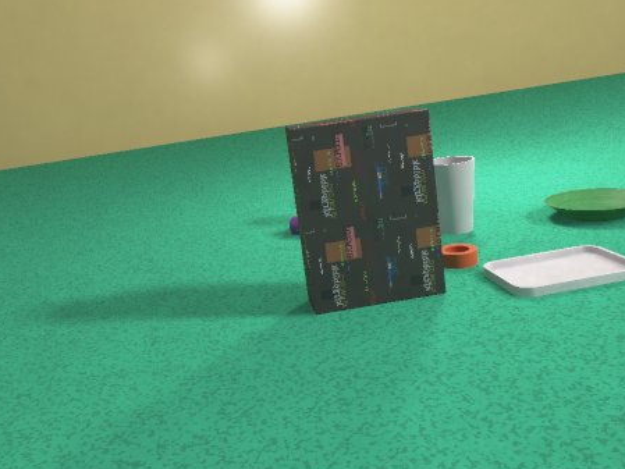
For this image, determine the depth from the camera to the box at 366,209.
29.2 inches

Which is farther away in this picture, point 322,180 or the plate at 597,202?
the plate at 597,202

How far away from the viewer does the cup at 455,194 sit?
39.1 inches

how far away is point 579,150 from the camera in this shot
62.7 inches

